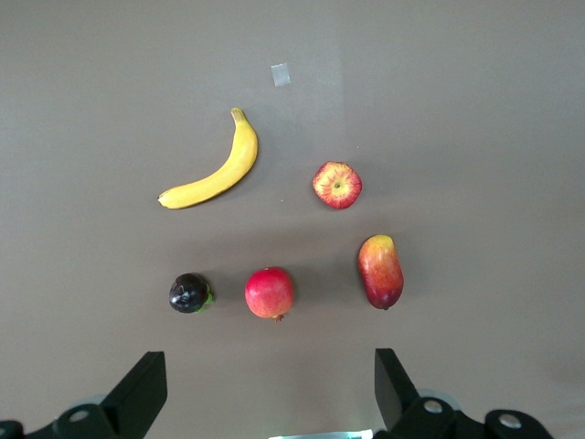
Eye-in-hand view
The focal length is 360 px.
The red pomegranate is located 380 mm from the end effector's fingertips.
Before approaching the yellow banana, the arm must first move 104 mm left and 103 mm up.
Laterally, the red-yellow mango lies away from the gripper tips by 143 mm right.
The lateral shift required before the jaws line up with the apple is 69 mm right.
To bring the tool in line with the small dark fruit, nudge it left.
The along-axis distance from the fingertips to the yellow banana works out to 380 mm.
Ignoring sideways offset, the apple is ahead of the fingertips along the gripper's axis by 352 mm.
